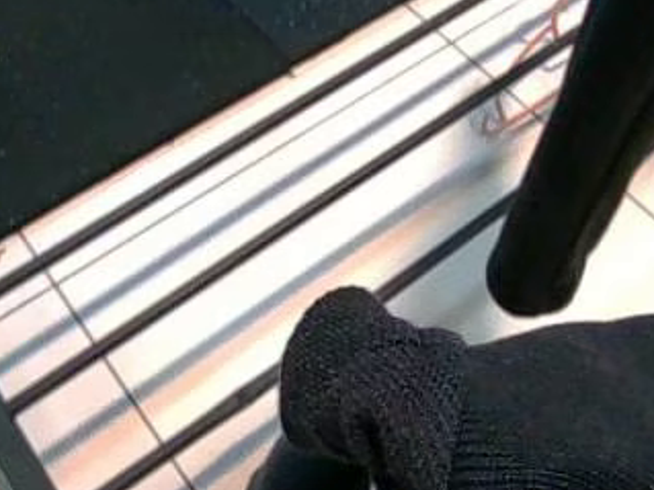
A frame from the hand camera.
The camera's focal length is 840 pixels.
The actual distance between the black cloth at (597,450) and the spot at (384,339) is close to 2.7 centimetres.
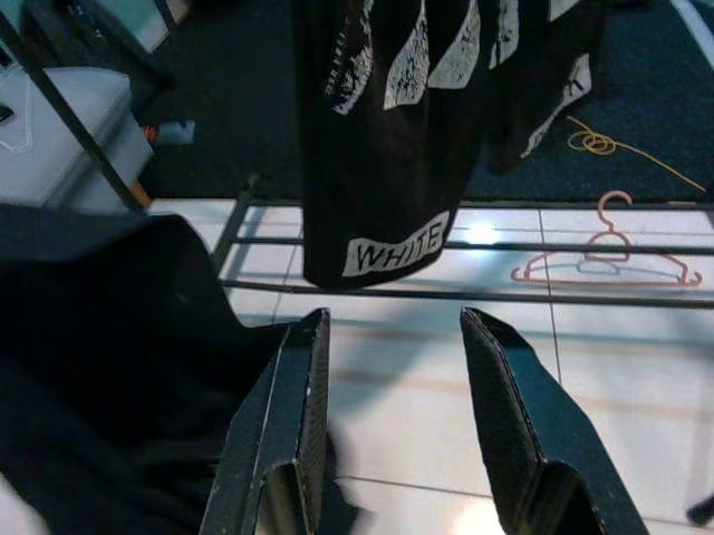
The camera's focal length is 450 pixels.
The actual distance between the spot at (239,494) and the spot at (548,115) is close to 57.3 centimetres.
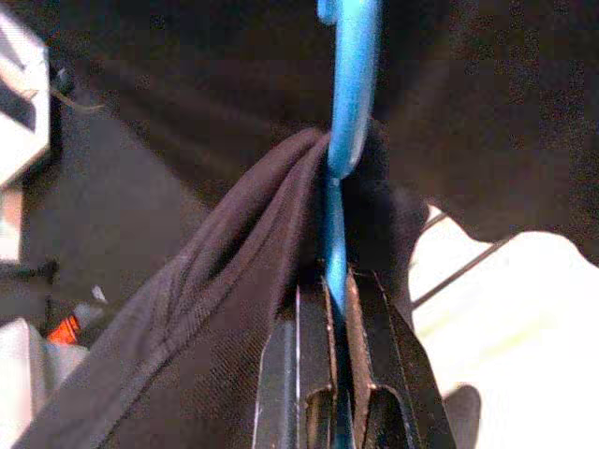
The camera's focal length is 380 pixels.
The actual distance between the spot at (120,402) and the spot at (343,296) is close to 6.5 centimetres.
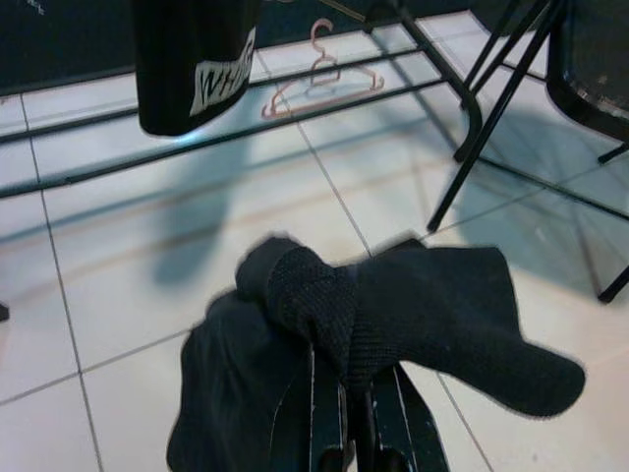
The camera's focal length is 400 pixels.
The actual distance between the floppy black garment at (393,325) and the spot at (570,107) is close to 63.4 centimetres.
